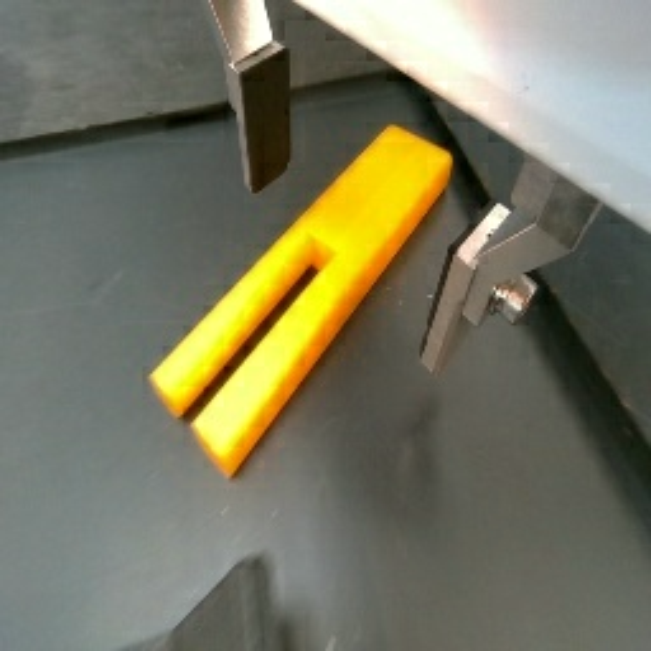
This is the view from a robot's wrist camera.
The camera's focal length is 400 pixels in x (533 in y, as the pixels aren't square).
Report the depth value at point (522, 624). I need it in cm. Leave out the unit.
11.1
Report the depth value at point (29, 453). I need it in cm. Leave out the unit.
14.0
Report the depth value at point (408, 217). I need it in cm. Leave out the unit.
17.5
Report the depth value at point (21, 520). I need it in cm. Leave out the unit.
12.9
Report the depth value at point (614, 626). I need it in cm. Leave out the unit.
11.0
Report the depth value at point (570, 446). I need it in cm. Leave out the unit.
13.6
